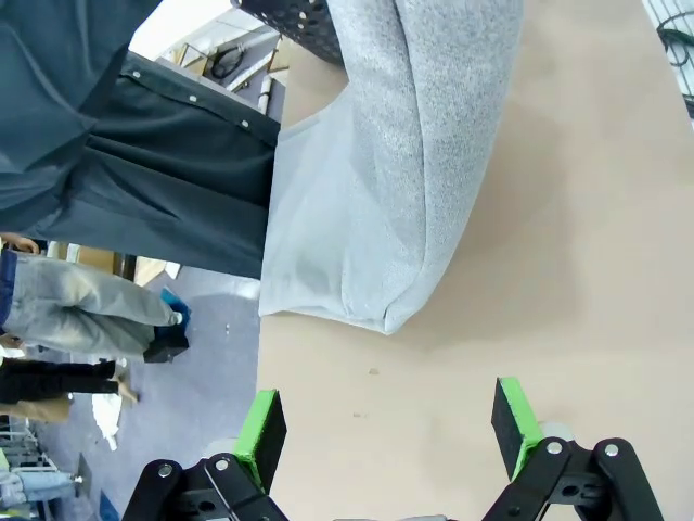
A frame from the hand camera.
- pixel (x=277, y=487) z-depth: 48.3 cm
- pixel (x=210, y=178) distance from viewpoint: 53.0 cm
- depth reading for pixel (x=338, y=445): 44.9 cm
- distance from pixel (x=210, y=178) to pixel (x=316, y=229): 17.2 cm
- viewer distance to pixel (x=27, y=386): 149.4 cm
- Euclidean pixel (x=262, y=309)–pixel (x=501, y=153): 37.6 cm
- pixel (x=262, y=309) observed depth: 54.6 cm
